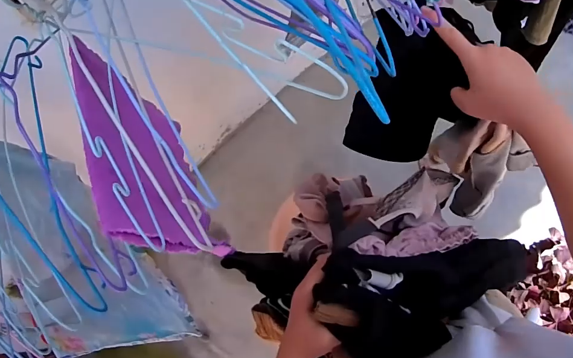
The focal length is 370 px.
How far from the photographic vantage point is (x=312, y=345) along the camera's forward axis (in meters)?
0.353

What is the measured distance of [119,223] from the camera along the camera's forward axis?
13.16 inches

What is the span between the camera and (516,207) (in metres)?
1.182

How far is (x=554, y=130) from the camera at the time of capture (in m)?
0.267

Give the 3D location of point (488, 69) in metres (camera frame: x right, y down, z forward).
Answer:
(0.191, -0.103, 0.305)

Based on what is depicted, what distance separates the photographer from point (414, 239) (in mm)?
441

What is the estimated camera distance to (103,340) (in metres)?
0.421

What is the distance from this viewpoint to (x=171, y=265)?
146.4cm

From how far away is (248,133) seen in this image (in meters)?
1.482

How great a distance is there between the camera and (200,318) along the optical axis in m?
1.384
